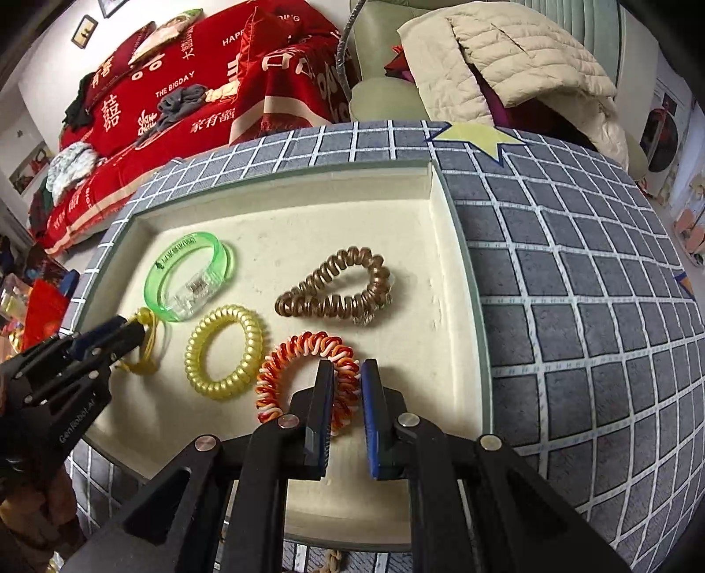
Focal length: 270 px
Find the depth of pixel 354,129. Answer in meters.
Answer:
It's 0.265 m away.
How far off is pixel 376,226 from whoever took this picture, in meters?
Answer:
I'd estimate 0.182 m.
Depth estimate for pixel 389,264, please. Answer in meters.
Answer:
Somewhere near 0.164 m.
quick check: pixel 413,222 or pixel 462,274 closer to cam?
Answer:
Pixel 462,274, it seems.
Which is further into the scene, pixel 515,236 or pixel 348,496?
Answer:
Looks like pixel 515,236.
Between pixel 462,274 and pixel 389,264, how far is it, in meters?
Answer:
Around 0.052 m, point to point.
